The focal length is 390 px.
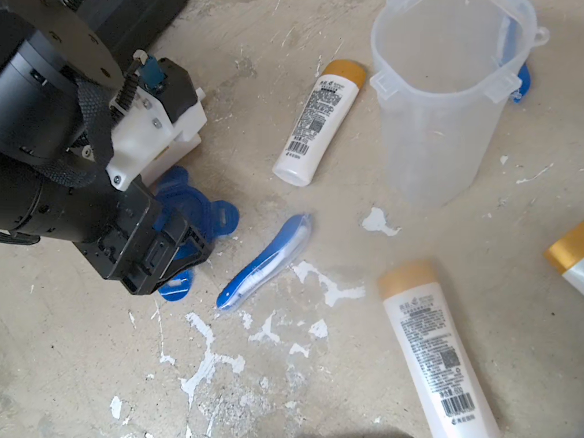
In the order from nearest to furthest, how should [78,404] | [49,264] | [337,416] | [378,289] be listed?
[337,416]
[378,289]
[78,404]
[49,264]

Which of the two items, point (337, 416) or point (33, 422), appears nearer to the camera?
point (337, 416)

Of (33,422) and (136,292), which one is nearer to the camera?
(136,292)

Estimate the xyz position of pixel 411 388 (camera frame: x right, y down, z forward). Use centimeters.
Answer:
(8.7, 11.6, 28.2)

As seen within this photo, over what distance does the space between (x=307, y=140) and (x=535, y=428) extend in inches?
10.24

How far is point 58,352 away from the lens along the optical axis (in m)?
0.361

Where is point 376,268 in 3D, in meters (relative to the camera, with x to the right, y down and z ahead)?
(0.069, 0.039, 0.322)

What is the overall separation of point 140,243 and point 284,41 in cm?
27.0

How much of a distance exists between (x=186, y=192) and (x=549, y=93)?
0.329 metres

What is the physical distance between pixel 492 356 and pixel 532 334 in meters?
0.031

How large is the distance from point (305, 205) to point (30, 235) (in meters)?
0.215

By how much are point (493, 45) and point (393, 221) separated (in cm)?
13.7

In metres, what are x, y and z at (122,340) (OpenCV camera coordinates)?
(-0.159, 0.106, 0.350)

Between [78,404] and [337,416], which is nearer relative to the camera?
[337,416]

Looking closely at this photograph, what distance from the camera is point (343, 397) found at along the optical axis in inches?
11.41

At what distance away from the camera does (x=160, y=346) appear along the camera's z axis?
339 mm

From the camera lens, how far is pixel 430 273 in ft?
0.956

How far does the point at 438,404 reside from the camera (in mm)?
253

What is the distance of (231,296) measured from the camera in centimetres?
32.6

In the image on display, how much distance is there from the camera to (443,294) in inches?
11.29

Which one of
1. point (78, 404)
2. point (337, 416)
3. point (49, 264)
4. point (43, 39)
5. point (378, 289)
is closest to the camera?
point (43, 39)

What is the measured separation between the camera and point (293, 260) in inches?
13.39

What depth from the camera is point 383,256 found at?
32.4cm
